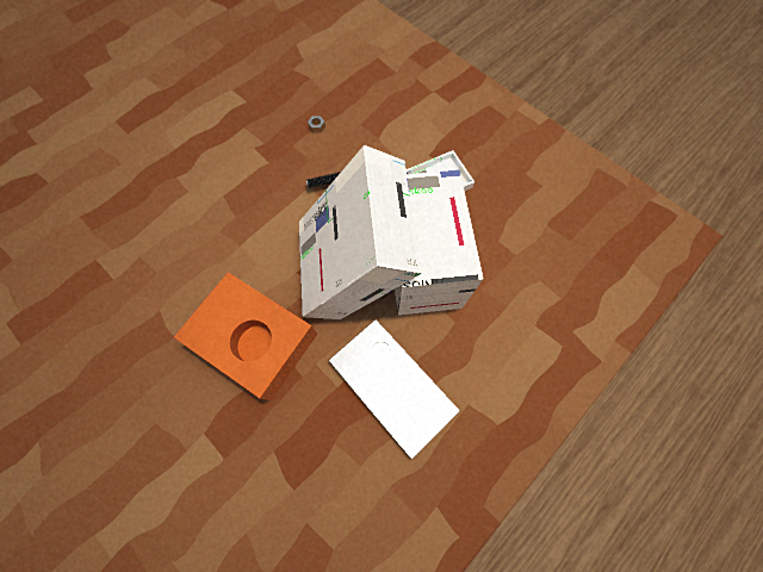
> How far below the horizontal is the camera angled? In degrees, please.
70 degrees
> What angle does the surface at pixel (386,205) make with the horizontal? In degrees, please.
35 degrees
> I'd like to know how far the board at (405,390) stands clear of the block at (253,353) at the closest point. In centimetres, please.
2 centimetres
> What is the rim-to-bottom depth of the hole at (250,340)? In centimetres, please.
2 centimetres
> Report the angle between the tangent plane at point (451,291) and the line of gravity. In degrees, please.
0 degrees
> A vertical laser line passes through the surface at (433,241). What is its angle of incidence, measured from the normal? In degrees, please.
0 degrees
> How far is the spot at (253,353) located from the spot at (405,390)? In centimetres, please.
13 centimetres
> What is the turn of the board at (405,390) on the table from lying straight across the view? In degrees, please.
48 degrees
